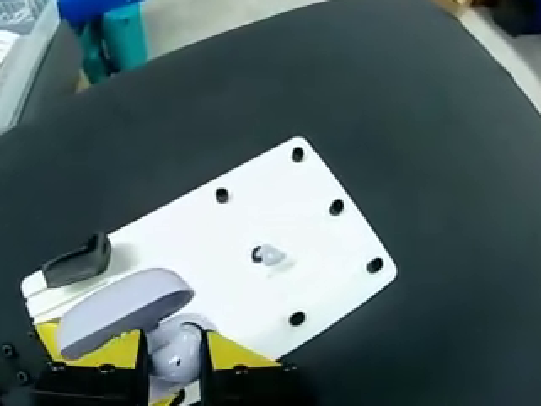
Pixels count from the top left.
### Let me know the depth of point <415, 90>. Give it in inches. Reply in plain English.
The range from the camera to point <415, 90> is 15.5 inches.

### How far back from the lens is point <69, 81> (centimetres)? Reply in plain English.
Along the camera's viewing axis, point <69, 81> is 63.9 centimetres out.

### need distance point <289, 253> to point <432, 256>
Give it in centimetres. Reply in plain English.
The Euclidean distance from point <289, 253> to point <432, 256> measures 14.3 centimetres.

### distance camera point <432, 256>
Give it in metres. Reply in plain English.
The z-distance from the camera to point <432, 256> is 0.314 metres.

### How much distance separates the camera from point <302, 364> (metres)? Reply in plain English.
The distance from the camera to point <302, 364> is 0.266 metres.

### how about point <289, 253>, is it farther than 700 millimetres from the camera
No

